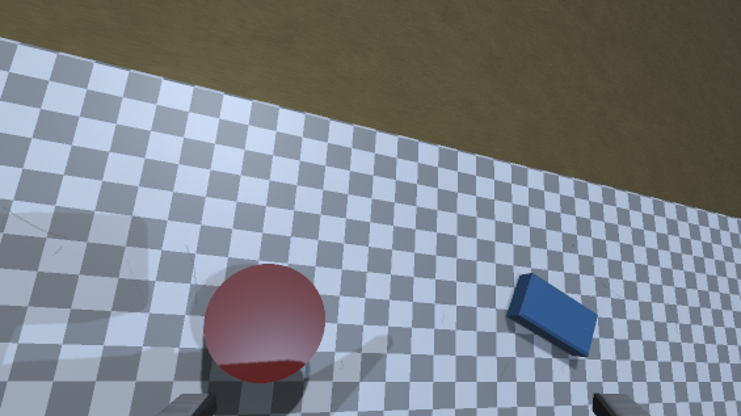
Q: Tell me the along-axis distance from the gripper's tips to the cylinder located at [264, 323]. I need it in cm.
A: 5 cm
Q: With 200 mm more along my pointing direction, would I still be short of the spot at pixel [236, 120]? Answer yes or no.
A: No
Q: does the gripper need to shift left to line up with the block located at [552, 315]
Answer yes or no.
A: No
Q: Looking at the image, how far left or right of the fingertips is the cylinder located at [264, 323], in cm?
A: Left by 5 cm
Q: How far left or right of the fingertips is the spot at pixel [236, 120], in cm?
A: Left by 8 cm
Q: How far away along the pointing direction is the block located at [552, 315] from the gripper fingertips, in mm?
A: 124 mm
